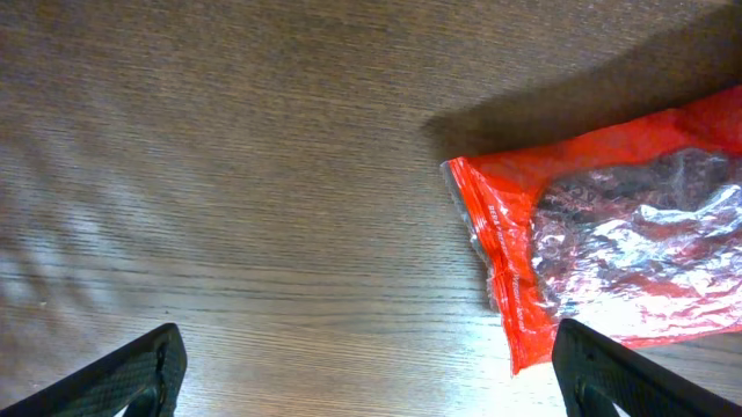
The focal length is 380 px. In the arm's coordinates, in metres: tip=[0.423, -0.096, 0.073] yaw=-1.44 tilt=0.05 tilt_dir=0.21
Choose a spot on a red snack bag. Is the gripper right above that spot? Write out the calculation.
Red snack bag: at (601, 212)
Going straight down, the gripper lands at: (370, 213)
Error right in the image ~ 0.078 m
Error up in the image ~ 0.019 m
Image right, in the arm's axes = (cos(yaw), sin(yaw)) = (cos(-1.44), sin(-1.44)) = (0.130, -0.991)
Image up, in the arm's axes = (-sin(yaw), cos(yaw)) = (0.991, 0.130)
Move = error right * image right + error up * image up = 0.078 * (0.130, -0.991) + 0.019 * (0.991, 0.130) = (0.029, -0.075) m
Target = tip + move = (0.423, -0.096) + (0.029, -0.075) = (0.452, -0.171) m
Length of the move = sqrt(0.029**2 + (-0.075)**2) = 0.080 m
Lined up (within 0.02 m)? 0.080 >= 0.02, so no
